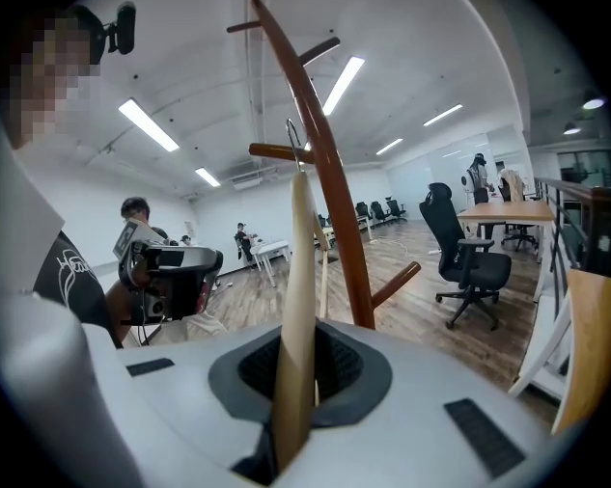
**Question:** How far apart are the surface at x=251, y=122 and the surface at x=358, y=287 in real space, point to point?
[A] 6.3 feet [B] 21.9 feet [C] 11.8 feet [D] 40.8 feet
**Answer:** C

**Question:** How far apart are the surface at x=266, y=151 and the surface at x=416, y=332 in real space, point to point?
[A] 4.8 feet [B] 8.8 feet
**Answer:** A

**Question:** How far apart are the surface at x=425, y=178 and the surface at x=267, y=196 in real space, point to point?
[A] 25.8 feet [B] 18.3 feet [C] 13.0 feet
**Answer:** B

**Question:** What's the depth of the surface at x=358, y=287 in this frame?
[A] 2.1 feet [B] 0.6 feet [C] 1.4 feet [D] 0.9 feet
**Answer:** B

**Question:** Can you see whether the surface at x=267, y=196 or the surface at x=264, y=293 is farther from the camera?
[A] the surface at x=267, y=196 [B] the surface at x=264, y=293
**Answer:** A

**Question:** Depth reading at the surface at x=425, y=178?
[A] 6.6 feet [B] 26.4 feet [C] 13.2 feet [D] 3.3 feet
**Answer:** C

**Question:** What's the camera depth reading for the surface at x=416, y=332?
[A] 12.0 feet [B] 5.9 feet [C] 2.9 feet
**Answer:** C

